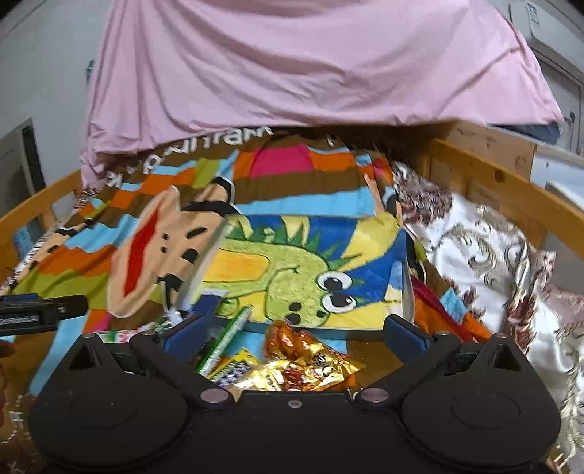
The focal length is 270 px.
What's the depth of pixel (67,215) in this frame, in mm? Estimated at 543 millimeters.
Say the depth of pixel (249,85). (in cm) It's 64.9 centimeters away.
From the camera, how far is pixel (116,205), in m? Maybe 0.557 meters.
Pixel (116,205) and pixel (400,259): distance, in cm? Roughly 63.7 centimeters.
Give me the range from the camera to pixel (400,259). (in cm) Depth: 41.8 centimeters.
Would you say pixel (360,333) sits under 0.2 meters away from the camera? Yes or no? No.
